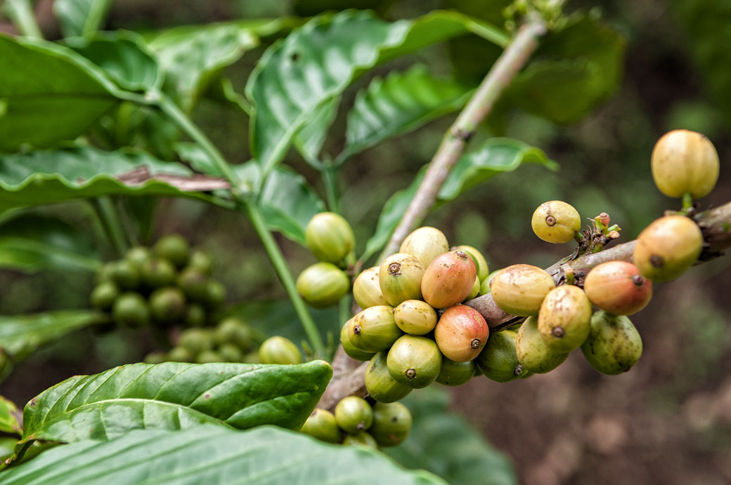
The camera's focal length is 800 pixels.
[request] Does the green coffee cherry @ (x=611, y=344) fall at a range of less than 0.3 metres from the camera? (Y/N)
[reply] Y.
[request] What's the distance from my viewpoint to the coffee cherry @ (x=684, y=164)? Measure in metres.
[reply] 0.161 metres.
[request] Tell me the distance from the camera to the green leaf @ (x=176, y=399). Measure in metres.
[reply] 0.186 metres.
